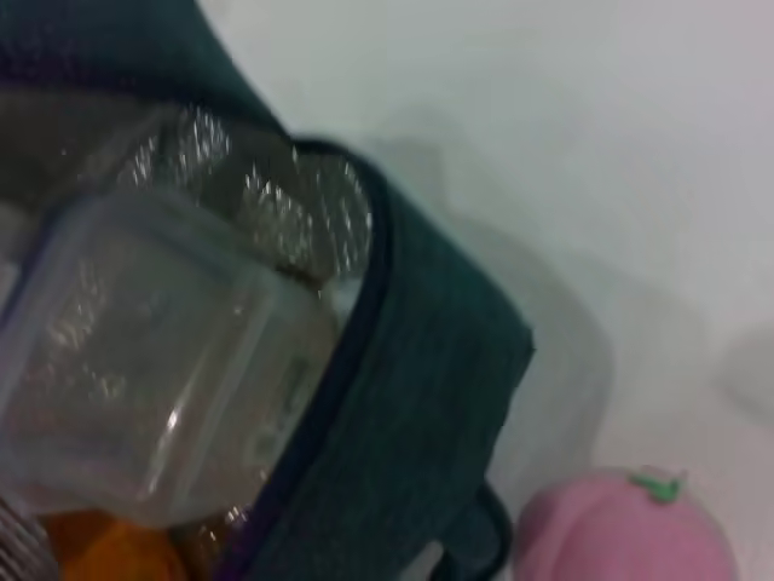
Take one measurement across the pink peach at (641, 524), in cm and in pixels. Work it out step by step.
Actual size ~ 6.1 cm
Endpoints: (517, 524), (718, 524)
Apparent size = 718 - 517 = 201 px
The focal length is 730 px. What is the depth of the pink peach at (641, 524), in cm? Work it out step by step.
Depth = focal length * actual size / apparent size = 730 * 6.1 / 201 = 22.2 cm
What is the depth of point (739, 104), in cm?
30.5
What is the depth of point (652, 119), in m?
0.314
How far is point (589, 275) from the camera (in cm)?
28.9
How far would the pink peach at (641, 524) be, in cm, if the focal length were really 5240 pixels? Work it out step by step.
Depth = focal length * actual size / apparent size = 5240 * 6.1 / 201 = 159.0 cm
